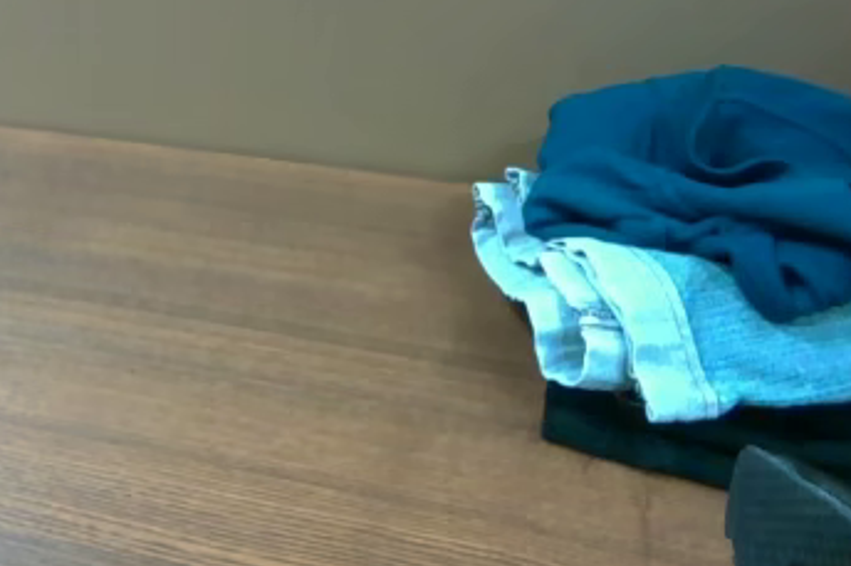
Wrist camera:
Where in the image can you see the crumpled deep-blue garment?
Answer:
[778, 194]
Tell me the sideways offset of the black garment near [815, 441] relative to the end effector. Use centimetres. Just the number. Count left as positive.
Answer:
-19.6
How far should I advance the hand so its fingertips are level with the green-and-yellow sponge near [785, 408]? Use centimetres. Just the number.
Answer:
Green-and-yellow sponge not visible.
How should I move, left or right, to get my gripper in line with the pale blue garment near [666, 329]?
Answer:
right
